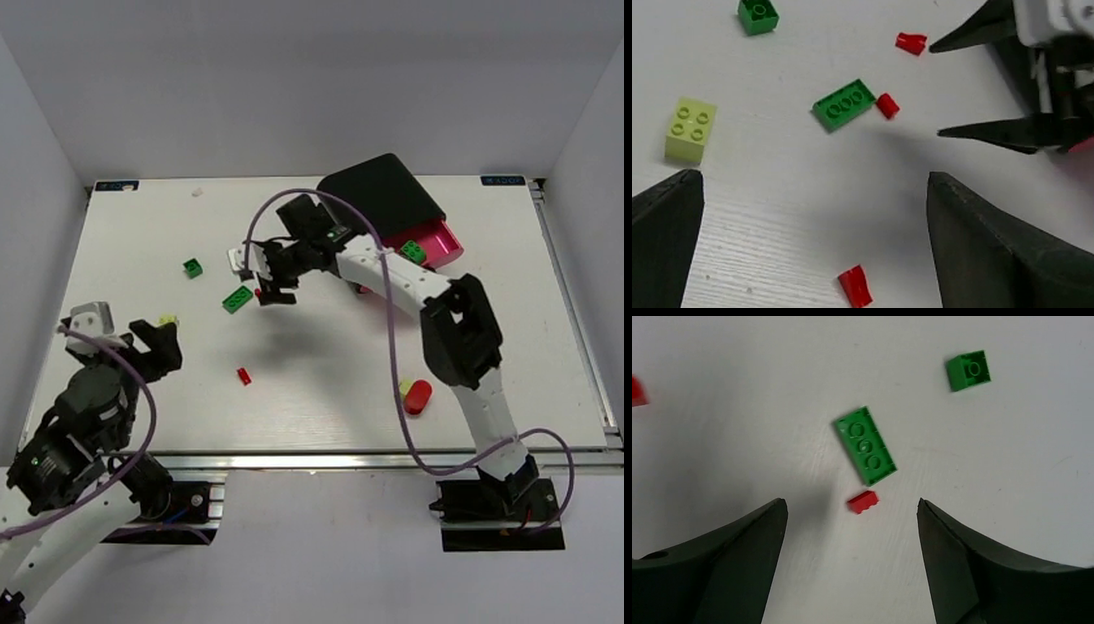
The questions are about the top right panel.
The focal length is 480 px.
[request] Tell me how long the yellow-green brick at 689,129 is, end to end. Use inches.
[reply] 2.2 in
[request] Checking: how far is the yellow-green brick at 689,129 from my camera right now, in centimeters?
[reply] 39.1 cm
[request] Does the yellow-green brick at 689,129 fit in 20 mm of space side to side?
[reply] no
